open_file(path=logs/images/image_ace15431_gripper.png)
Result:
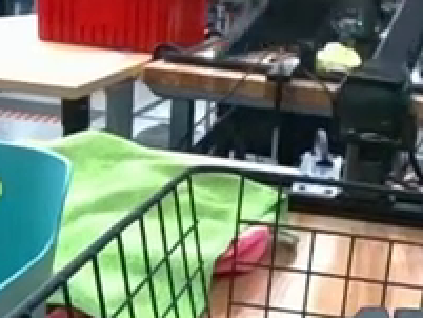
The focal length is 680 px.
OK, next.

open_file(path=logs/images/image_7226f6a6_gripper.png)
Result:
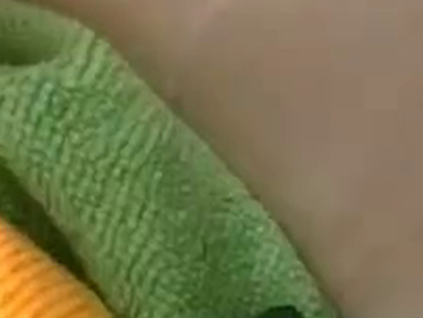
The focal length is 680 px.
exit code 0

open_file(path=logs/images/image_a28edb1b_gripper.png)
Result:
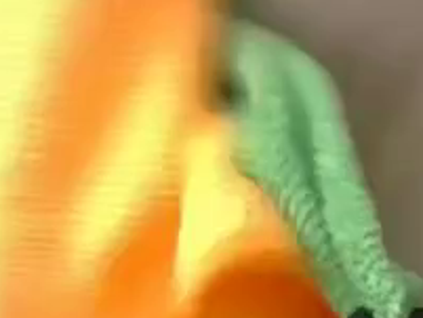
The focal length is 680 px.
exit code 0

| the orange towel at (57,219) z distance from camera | 15 cm |
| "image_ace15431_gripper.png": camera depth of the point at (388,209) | 74 cm |
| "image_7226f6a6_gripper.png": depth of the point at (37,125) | 11 cm |
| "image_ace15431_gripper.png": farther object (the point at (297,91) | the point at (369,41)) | the point at (297,91) |
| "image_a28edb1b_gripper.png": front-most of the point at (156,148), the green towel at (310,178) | the green towel at (310,178) |
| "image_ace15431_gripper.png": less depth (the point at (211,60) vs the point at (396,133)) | the point at (396,133) |
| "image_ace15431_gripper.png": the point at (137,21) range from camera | 210 cm |
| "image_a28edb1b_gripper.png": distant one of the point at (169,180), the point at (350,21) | the point at (350,21) |
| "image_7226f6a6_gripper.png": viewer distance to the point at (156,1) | 11 cm |
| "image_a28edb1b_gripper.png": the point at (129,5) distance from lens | 15 cm |
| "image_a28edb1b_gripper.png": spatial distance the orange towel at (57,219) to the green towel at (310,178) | 6 cm |
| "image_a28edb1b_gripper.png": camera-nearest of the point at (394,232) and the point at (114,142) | the point at (114,142) |
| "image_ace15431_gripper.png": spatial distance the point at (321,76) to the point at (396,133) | 116 cm |
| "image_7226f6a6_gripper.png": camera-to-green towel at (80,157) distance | 11 cm |
